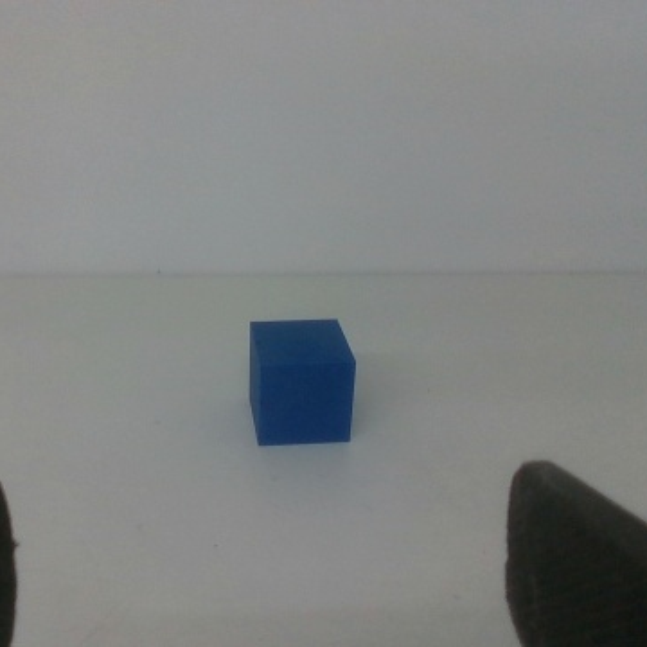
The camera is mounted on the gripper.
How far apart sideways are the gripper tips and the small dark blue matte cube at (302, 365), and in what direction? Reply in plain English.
27mm to the right to line up with the small dark blue matte cube at (302, 365).
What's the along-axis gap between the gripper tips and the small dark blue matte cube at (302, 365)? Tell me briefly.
Roughly 273mm ahead of the tips.
